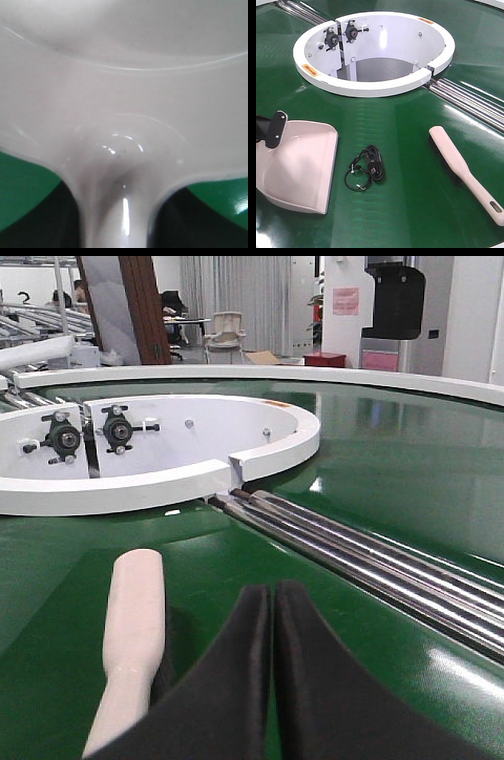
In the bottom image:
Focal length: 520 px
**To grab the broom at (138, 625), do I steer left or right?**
left

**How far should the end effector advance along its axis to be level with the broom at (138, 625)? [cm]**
17.0

